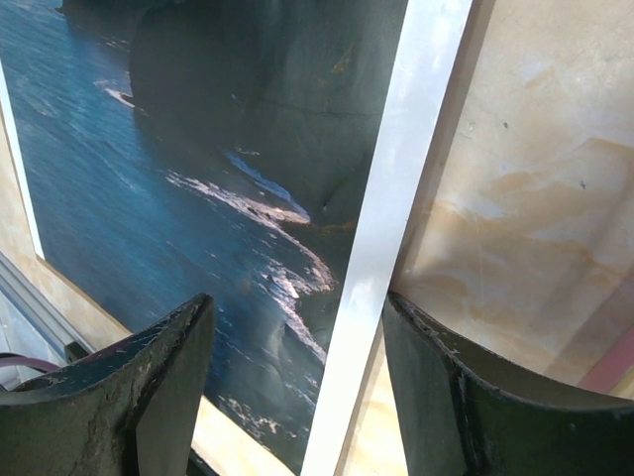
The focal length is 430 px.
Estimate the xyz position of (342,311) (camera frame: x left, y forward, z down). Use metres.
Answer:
(-0.009, 0.162, 0.028)

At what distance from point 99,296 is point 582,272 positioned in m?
0.30

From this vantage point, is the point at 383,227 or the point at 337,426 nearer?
the point at 383,227

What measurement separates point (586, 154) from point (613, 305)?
3.9cm

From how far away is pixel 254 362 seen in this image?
8.32 inches

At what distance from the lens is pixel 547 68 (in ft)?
0.32

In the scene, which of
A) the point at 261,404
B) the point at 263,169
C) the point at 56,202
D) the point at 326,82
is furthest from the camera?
the point at 56,202

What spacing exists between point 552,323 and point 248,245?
11.5cm

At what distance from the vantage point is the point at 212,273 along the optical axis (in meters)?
0.20

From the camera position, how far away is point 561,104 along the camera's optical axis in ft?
0.32

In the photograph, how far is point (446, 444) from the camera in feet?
0.28

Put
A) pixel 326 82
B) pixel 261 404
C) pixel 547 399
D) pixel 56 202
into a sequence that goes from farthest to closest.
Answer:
pixel 56 202
pixel 261 404
pixel 326 82
pixel 547 399

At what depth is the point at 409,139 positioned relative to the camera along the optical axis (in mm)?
120

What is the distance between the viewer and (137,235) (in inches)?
9.31

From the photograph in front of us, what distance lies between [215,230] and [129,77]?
7.8 cm

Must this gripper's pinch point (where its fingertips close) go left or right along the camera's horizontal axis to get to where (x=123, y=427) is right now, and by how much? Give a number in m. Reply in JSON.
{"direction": "left", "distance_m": 0.028}

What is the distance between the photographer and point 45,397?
0.06 m

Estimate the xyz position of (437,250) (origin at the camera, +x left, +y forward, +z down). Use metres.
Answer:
(-0.036, 0.130, 0.004)

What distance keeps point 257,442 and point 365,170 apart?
182 millimetres

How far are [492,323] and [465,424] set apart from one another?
6.0 centimetres

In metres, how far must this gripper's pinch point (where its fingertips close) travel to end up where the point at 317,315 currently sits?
0.03

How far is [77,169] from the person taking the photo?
251 millimetres

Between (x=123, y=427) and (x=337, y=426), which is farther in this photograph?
(x=337, y=426)

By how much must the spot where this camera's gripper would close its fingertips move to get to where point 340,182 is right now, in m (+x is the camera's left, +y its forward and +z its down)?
(-0.014, -0.009, -0.039)

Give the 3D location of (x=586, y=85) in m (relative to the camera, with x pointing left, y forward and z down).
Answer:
(-0.059, 0.093, -0.033)

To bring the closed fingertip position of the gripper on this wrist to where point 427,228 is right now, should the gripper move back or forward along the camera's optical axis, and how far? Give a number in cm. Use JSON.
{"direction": "back", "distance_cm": 1.9}

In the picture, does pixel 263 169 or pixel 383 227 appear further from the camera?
pixel 263 169
